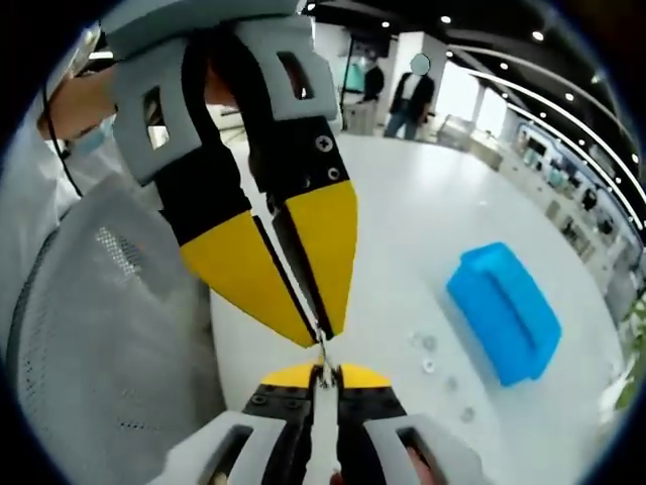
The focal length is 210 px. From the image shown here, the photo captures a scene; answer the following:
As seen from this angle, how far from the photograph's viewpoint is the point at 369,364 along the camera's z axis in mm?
176

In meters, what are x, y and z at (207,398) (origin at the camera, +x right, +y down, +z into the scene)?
(-0.102, 0.121, 0.138)

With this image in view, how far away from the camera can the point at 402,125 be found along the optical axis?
1.77 meters

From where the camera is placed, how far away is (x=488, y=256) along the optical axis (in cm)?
24.1

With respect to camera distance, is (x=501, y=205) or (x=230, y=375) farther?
(x=501, y=205)

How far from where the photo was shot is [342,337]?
0.19m

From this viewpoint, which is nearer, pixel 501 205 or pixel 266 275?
pixel 266 275

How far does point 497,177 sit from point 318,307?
103.9 cm

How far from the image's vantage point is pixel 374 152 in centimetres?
55.1

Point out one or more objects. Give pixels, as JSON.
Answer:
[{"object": "tweezers", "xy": [321, 364]}]

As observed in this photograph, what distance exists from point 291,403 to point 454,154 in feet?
3.42

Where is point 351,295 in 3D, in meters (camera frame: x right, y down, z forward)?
(0.029, 0.039, 0.227)

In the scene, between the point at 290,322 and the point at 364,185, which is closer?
the point at 290,322

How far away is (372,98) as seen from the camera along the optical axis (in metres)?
1.71

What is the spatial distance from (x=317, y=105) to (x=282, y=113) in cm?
1.2

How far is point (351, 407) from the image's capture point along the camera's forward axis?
67 mm

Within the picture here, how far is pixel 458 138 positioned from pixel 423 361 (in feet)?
9.36

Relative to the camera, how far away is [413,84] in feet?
4.63
